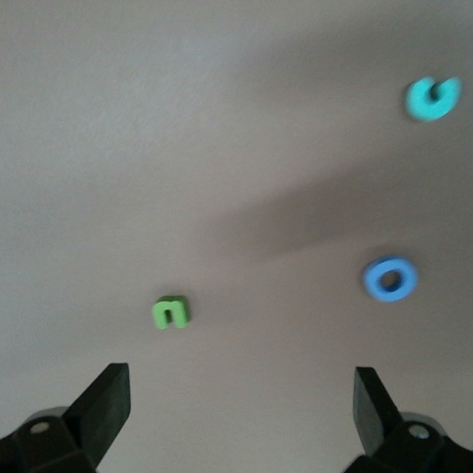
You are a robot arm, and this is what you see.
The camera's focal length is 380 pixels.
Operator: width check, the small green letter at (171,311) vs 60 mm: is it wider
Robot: nope
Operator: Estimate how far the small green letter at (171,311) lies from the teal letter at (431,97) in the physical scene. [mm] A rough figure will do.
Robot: 226 mm
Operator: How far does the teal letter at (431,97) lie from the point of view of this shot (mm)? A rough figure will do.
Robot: 221 mm
